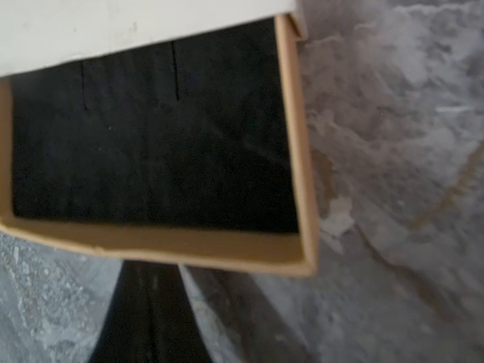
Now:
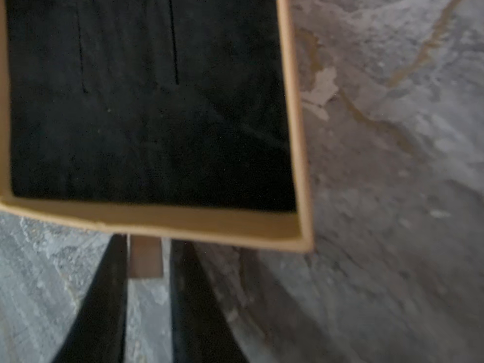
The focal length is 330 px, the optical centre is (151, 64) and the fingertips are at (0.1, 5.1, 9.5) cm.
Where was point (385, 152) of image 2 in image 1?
[406, 302]
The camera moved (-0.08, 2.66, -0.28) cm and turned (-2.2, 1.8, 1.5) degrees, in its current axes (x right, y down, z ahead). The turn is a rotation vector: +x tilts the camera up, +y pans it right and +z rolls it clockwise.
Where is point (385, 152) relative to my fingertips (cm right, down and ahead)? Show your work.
Same point in image 1: (406, 302)
Lens distortion: small
Without the rotation = (406, 302) rotated by (2.2, -1.8, -1.5) degrees = (389, 272)
Disparity in y = 272 - 152 = 120 px
Pixels from centre = 272 - 64 = 208 px
Depth = (focal length * move down - pixels from centre * move ahead) / disparity = (330 * 2.66 - 208 * (-0.28)) / 120 = (877.8 - (-58.24)) / 120 = 936.04 / 120 = 7.8 cm
Right of the camera ~ 5.6 cm
Down from the camera ~ 1.9 cm
Offset = (right, down, depth) - fingertips = (5.6, 1.9, 7.8) - (0.1, 5.1, 9.5) = (5.5, -3.2, -1.7) cm
Between the fingers? no
